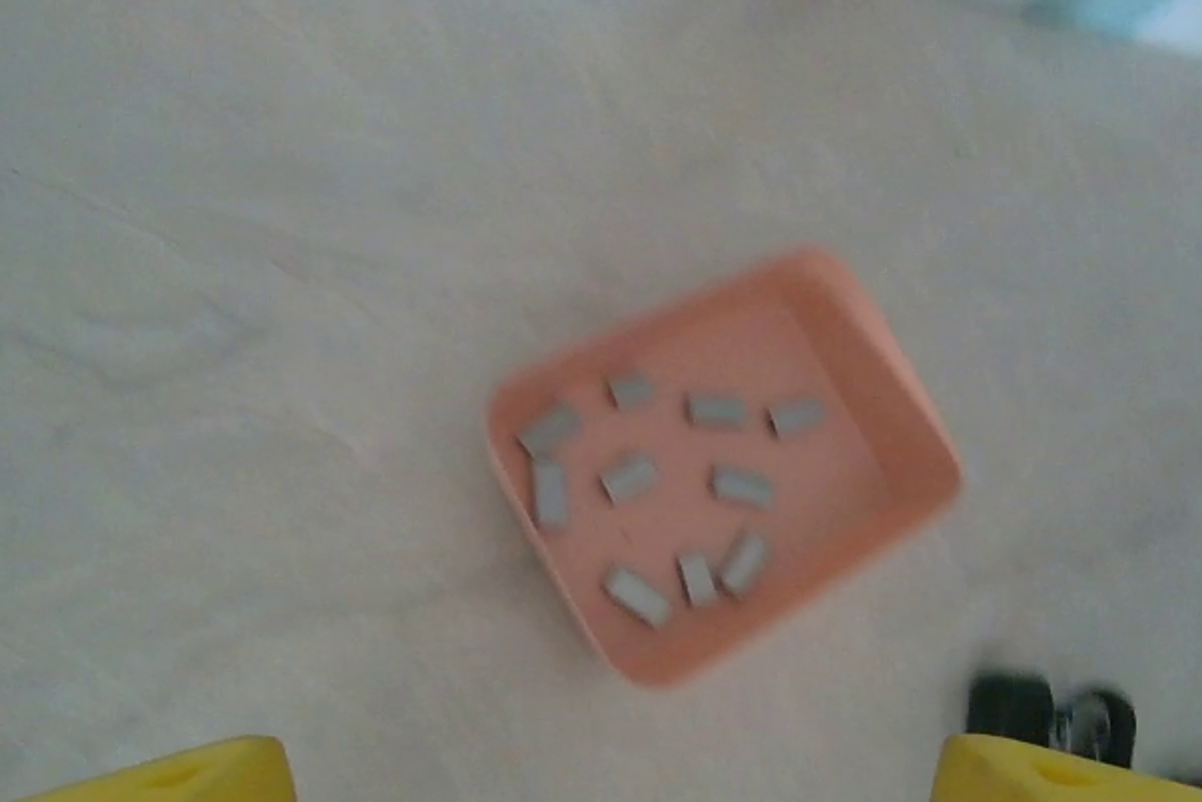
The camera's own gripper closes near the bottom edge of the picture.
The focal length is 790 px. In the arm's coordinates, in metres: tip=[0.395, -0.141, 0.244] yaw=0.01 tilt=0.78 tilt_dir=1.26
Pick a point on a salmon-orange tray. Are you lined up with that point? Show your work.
Salmon-orange tray: pixel (903, 394)
Where the gripper would land if it went straight down: (439, 727)
Offset right in the image ≈ 0.190 m
Offset up in the image ≈ 0.138 m
Image right, in the arm's axes = (cos(yaw), sin(yaw)) = (cos(0.01), sin(0.01)) = (1.000, 0.010)
Image up, in the arm's axes = (-sin(yaw), cos(yaw)) = (-0.010, 1.000)
Move = offset right × image right + offset up × image up = 0.190 × (1.000, 0.010) + 0.138 × (-0.010, 1.000) = (0.189, 0.140) m
Target = tip + move = (0.395, -0.141) + (0.189, 0.140) = (0.584, -0.001) m
Distance to move = √(0.189² + 0.140²) = 0.235 m
Lined up (within 0.02 m)? 0.235 ≥ 0.02, so no
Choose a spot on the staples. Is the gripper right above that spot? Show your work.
Staples: pixel (628, 477)
Where the gripper would land if it went straight down: (439, 727)
Offset right in the image ≈ 0.074 m
Offset up in the image ≈ 0.101 m
Image right, in the arm's axes = (cos(yaw), sin(yaw)) = (cos(0.01), sin(0.01)) = (1.000, 0.010)
Image up, in the arm's axes = (-sin(yaw), cos(yaw)) = (-0.010, 1.000)
Move = offset right × image right + offset up × image up = 0.074 × (1.000, 0.010) + 0.101 × (-0.010, 1.000) = (0.073, 0.102) m
Target = tip + move = (0.395, -0.141) + (0.073, 0.102) = (0.468, -0.039) m
Distance to move = √(0.073² + 0.102²) = 0.125 m
Lined up (within 0.02 m)? 0.125 ≥ 0.02, so no
